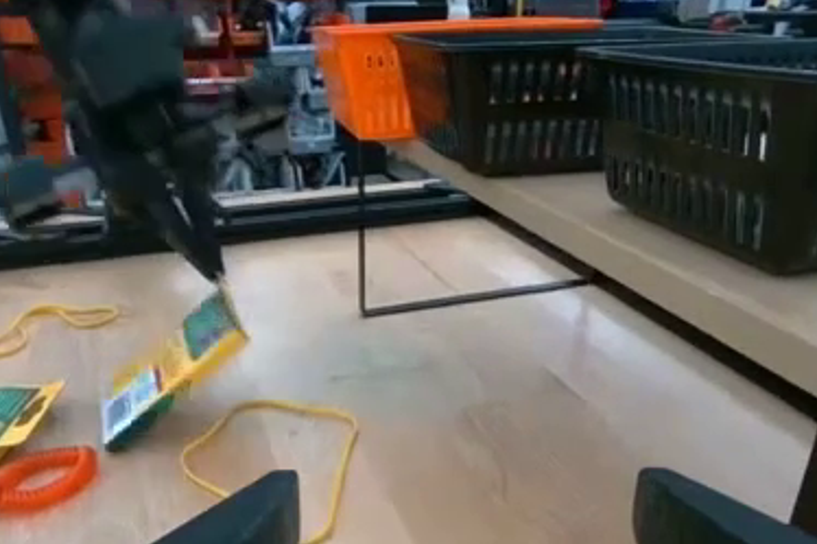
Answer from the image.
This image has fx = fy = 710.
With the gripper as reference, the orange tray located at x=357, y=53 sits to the left.
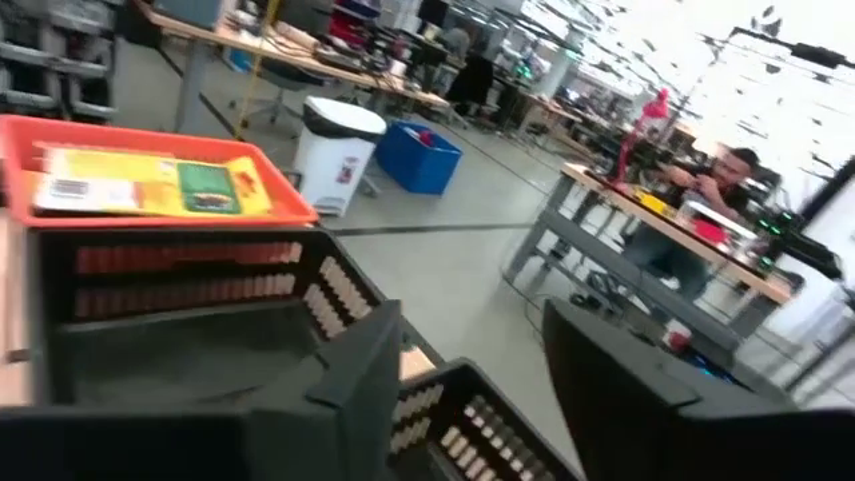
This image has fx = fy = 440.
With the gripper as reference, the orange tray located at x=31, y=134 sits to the left.
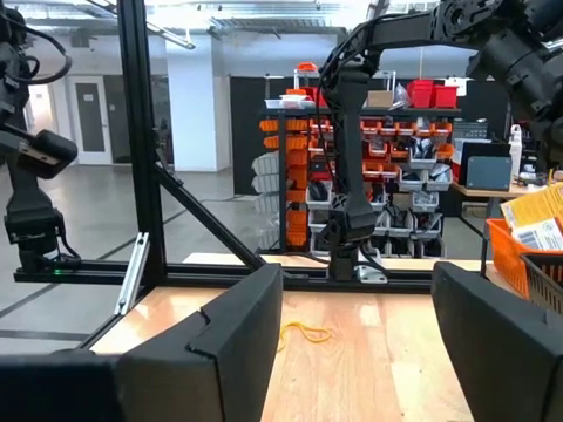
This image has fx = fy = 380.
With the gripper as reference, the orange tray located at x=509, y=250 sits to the right.
